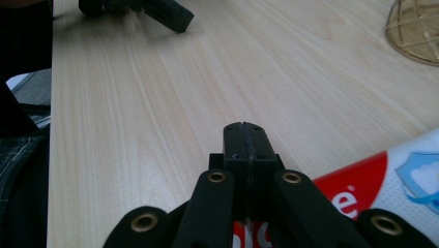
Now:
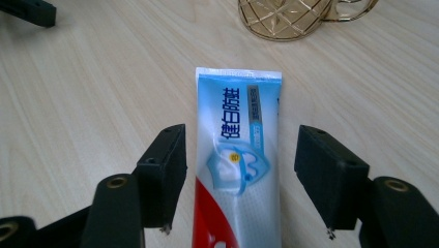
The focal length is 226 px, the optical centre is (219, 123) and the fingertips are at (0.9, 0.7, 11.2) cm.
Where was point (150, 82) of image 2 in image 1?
[284, 95]
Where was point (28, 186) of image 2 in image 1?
[154, 180]
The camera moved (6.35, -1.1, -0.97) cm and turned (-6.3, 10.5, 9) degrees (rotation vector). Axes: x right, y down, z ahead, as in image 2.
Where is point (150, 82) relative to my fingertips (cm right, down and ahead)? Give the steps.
Same point in image 1: (284, 95)
Lens distortion: small
Without the rotation = (284, 95) rotated by (6.3, -10.5, -9) degrees = (235, 64)
Shift in x = 235 - 150 = 85 px
Pixels from centre = 235 - 219 = 16 px
Depth = (focal length · move right - pixels from centre · move ahead) / shift = (226 · 6.35 - 16 · (-0.97)) / 85 = (1435.1 - (-15.52)) / 85 = 1450.62 / 85 = 17.1 cm
Right of the camera = (x - centre x) · depth / focal length = (150 - 219) · 17.1 / 226 = -5.2 cm
Down from the camera = (y - centre y) · depth / focal length = (82 - 123) · 17.1 / 226 = -3.1 cm
From the fingertips = (right, down, depth) - fingertips = (-5.2, -3.1, 17.1) - (0.9, 0.7, 11.2) = (-6.1, -3.8, 5.9) cm
Would closing now pinch that exact spot? no
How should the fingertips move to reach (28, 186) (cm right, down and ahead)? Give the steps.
Same point in image 1: (154, 180)
Lens distortion: small
Without the rotation = (154, 180) rotated by (6.3, -10.5, -9) degrees = (117, 170)
Shift in x = 117 - 28 = 89 px
Pixels from centre = 117 - 219 = -102 px
Depth = (focal length · move right - pixels from centre · move ahead) / shift = (226 · 6.35 - (-102) · (-0.97)) / 89 = (1435.1 - 98.94) / 89 = 1336.16 / 89 = 15.0 cm
Right of the camera ≈ -12.8 cm
Down from the camera ≈ 4.3 cm
From the fingertips = (right, down, depth) - fingertips = (-12.8, 4.3, 15.0) - (0.9, 0.7, 11.2) = (-13.7, 3.6, 3.8) cm
Would closing now pinch that exact spot? no
